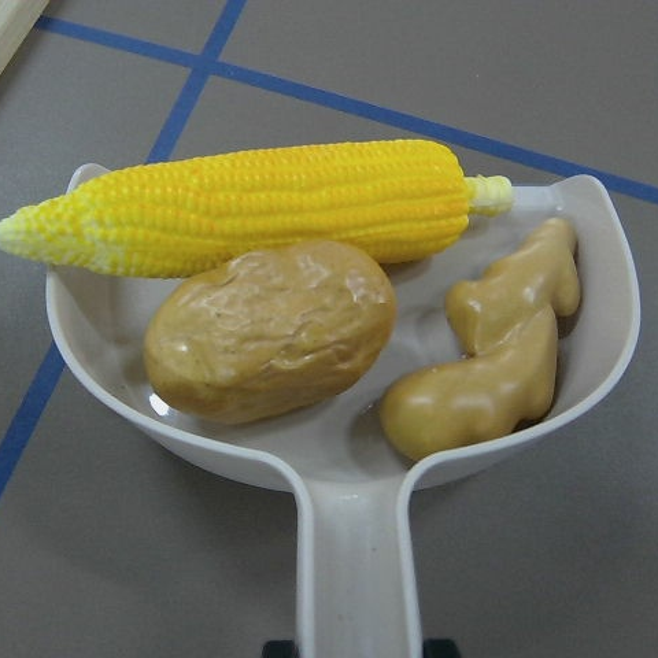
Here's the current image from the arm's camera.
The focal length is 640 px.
**Question:** I'm curious how wide the potato at (x=273, y=332) is.
**Answer:** 0.054 meters.

**Question:** What is the longest measurement of the potato at (x=273, y=332)?
**Answer:** 0.086 meters.

